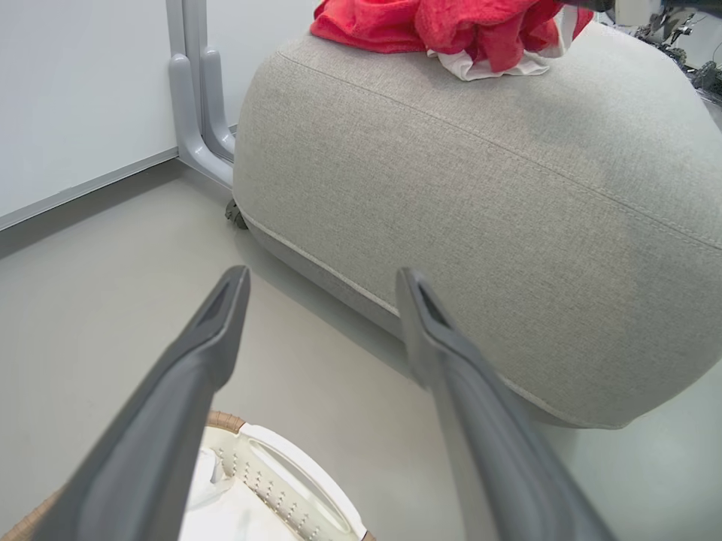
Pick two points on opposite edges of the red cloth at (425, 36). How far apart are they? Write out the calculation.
True size ≈ 24.1 cm
Edge pixels: (319, 36), (559, 36)
Size in pixels = 559 - 319 = 240 px
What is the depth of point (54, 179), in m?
0.530
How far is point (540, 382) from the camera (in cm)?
36.6
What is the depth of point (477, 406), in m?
0.068
